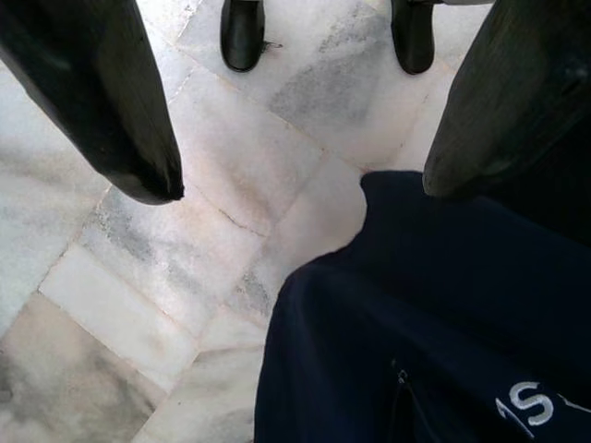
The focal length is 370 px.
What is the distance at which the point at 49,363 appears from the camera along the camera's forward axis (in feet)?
2.236

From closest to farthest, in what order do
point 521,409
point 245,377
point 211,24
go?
point 521,409 < point 211,24 < point 245,377

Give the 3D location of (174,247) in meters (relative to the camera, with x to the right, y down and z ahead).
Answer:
(-0.221, 0.038, 0.668)

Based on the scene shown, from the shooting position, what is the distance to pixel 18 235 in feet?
2.068

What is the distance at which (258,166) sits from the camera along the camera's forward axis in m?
0.656

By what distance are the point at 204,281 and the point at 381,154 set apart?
15.94 inches

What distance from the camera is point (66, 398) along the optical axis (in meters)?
0.699

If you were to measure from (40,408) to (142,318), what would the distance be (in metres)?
0.267

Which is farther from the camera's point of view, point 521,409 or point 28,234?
point 28,234

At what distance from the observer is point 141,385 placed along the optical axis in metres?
0.714

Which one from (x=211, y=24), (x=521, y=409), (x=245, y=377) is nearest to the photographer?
(x=521, y=409)

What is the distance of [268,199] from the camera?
2.200ft

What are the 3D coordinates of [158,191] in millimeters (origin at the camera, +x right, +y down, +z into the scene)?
(-32, -8, 85)

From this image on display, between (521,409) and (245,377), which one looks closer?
(521,409)

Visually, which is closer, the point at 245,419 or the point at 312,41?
the point at 312,41

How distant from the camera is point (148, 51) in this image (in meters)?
0.077

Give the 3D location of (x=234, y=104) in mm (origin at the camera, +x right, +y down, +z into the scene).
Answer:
(-107, -209, 630)

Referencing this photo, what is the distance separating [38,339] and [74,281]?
0.133 metres

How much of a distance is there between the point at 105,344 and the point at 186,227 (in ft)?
0.901

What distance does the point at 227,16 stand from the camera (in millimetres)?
570

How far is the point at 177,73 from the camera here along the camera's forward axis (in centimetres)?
60.8

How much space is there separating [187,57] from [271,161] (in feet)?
0.715

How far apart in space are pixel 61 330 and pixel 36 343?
0.169 feet
